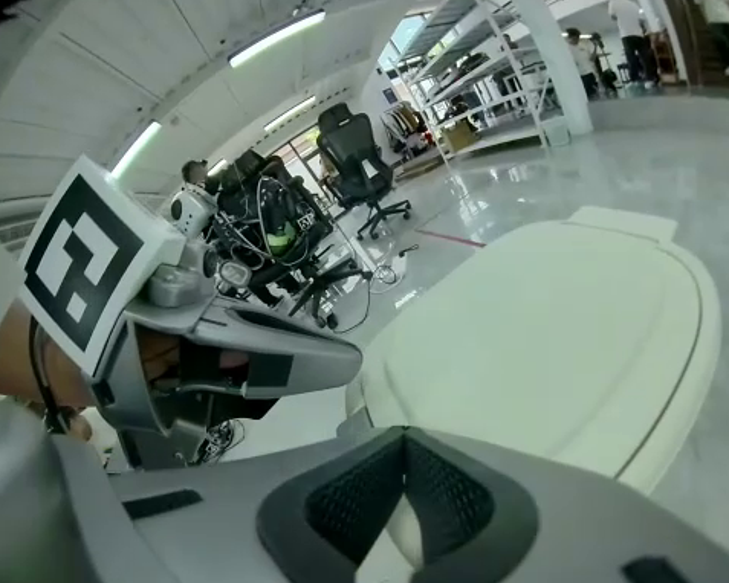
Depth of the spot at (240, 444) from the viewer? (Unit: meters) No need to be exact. 0.97
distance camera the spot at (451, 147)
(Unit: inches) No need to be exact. 118
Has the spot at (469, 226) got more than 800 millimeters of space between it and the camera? yes
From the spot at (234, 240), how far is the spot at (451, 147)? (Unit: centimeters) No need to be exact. 323
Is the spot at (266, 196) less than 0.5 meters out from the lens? no
